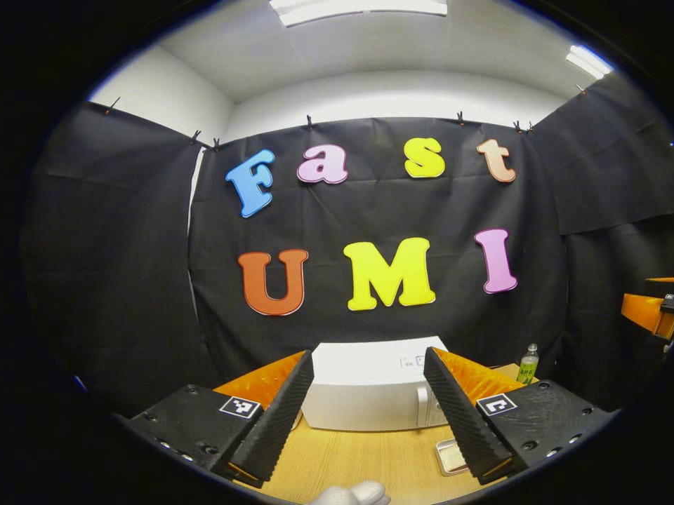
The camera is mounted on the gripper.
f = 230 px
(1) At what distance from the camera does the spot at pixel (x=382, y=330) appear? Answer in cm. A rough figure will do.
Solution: Its depth is about 82 cm.
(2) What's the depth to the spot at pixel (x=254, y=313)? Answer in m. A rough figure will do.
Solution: Around 0.86 m.
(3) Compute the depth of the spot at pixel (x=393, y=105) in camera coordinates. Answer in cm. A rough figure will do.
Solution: Its depth is about 94 cm.
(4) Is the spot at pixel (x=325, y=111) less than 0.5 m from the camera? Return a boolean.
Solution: False
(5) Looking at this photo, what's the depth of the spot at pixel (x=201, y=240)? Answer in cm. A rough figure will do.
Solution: Depth: 88 cm.
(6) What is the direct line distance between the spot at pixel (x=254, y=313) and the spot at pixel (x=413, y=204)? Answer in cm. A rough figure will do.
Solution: 82 cm or so.
